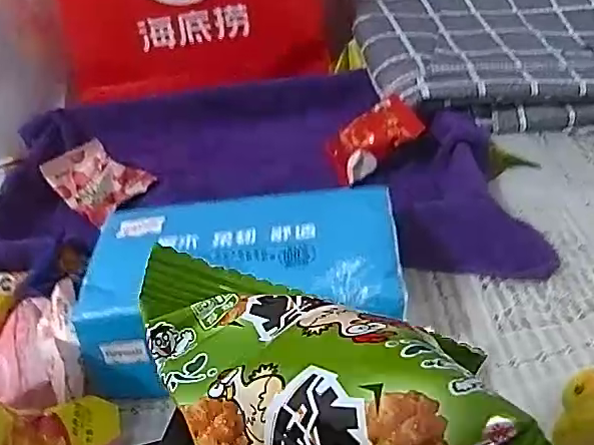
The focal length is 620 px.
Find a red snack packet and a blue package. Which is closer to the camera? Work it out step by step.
Red snack packet: pixel (363, 146), depth ≈ 41.9 cm
Blue package: pixel (319, 241), depth ≈ 28.9 cm
Compare the depths: 28.9 < 41.9
Closer: blue package
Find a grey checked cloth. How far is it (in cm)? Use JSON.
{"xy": [535, 33], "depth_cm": 50.6}
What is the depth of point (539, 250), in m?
0.34
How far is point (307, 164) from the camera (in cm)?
45.5
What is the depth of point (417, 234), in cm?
34.7
